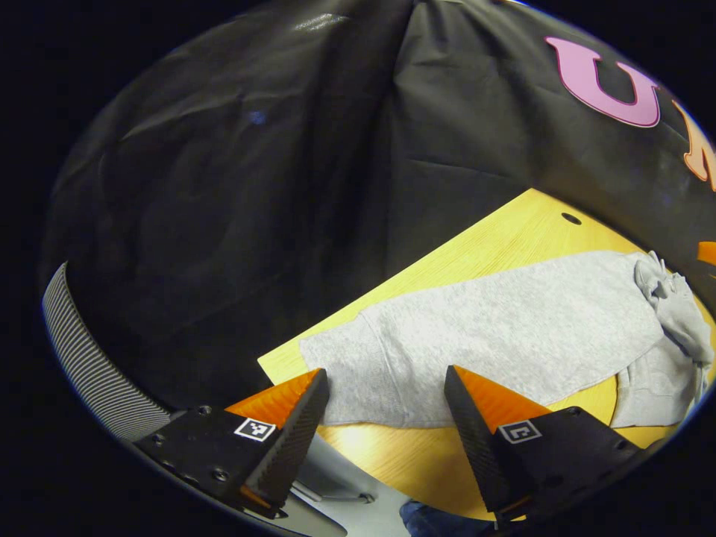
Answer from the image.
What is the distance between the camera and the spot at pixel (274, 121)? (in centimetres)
approx. 33.1 cm
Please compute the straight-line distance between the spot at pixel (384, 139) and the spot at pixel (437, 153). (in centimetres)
approx. 15.1 cm
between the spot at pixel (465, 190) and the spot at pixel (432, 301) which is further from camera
the spot at pixel (465, 190)
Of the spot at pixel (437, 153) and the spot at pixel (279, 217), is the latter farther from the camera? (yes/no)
no
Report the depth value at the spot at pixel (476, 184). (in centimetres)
approx. 56.1 cm
